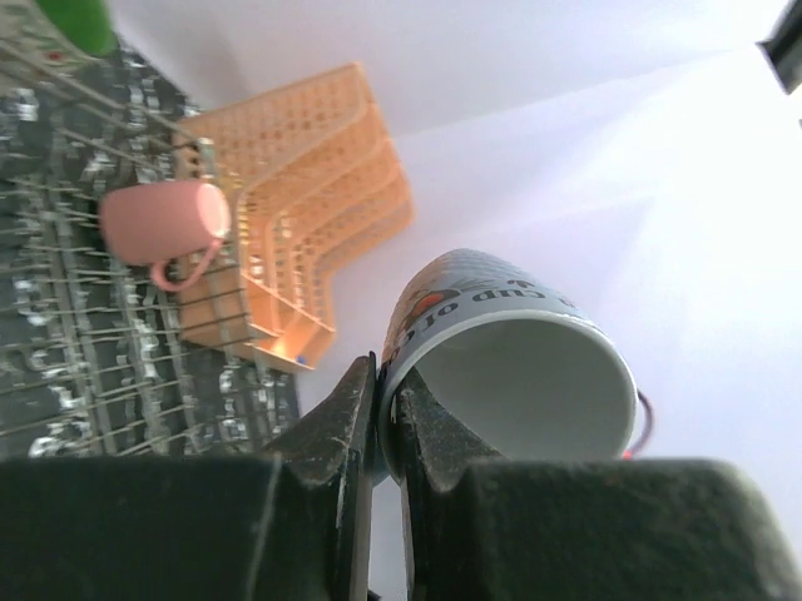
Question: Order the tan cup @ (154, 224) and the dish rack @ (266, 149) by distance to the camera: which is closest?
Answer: It looks like the tan cup is nearer.

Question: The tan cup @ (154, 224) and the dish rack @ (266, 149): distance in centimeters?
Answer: Straight line: 21.2cm.

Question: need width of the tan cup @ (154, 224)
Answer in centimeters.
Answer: Close to 11.0cm.

